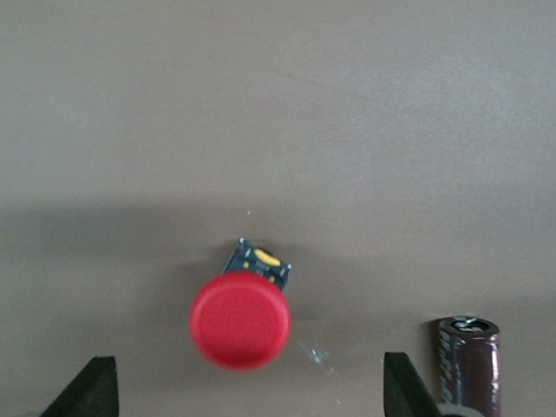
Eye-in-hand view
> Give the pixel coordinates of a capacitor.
(469, 364)
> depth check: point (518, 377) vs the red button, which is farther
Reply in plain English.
It's point (518, 377).
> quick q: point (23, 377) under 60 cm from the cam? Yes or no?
Yes
